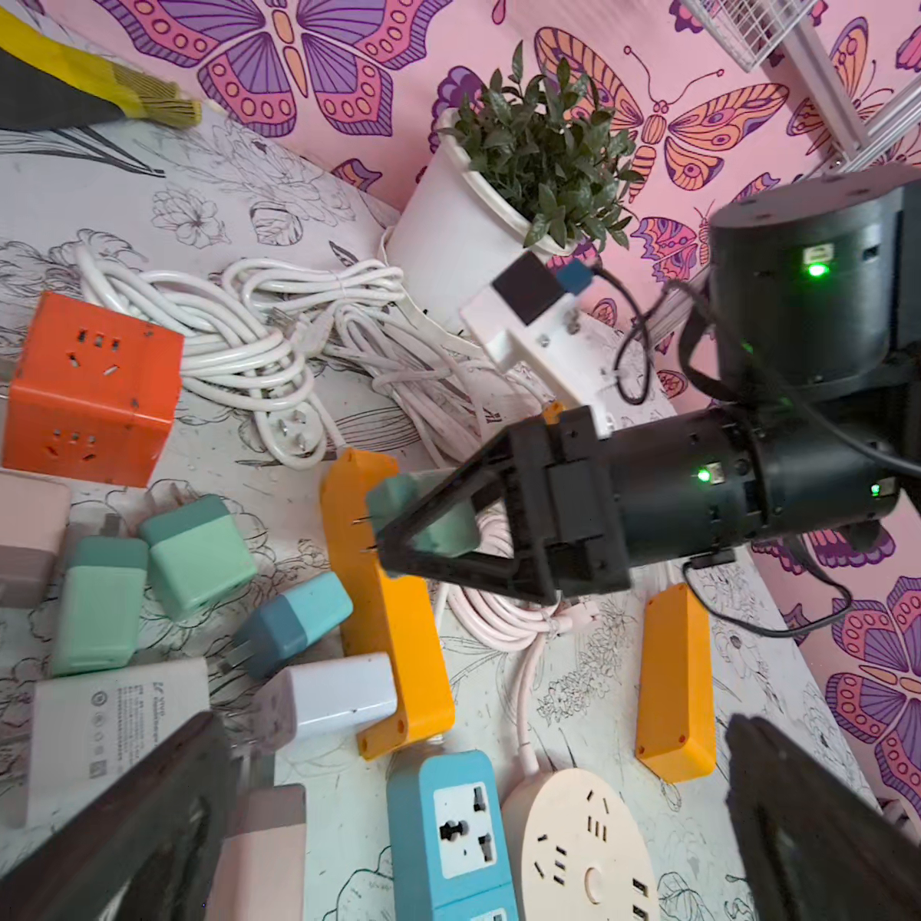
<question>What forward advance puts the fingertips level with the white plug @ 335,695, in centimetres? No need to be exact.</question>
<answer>10 centimetres ahead.</answer>
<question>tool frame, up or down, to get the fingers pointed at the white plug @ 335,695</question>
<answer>Shift down.</answer>
